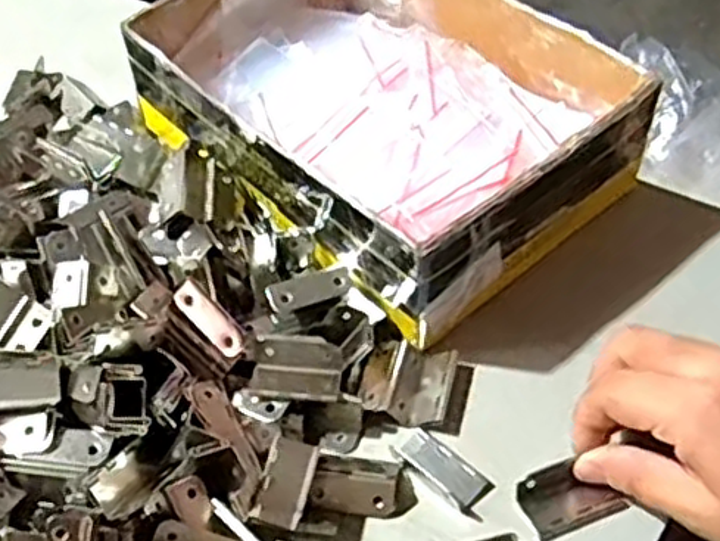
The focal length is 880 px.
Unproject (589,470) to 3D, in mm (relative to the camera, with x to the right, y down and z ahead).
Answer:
(97, 86, 375)

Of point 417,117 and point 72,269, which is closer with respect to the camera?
point 72,269

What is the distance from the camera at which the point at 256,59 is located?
1.789 ft

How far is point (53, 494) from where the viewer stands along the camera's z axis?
1.138 feet

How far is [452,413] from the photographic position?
41.3 cm

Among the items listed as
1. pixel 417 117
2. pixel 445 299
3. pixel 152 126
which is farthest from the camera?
pixel 152 126

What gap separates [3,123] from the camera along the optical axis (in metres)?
0.531

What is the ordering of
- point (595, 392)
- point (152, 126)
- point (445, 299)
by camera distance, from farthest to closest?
point (152, 126) > point (445, 299) > point (595, 392)

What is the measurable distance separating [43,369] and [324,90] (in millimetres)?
234

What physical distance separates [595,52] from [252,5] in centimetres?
21.6

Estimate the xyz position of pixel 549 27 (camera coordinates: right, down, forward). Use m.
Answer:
(0.102, -0.130, 0.490)

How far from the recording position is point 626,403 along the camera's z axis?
350 millimetres

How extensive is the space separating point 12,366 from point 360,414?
0.157 meters

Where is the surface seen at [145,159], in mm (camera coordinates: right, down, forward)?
(-125, -64, 507)

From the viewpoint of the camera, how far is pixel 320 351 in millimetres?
405

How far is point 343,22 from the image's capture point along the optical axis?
562 millimetres

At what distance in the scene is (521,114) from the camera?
0.482 meters

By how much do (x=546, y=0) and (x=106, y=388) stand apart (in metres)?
1.971

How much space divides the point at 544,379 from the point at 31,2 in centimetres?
48.0

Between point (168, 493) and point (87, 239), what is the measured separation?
0.418ft

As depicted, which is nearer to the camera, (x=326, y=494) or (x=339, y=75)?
(x=326, y=494)

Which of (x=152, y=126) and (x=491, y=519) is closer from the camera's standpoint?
(x=491, y=519)

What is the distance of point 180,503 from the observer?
35.6cm
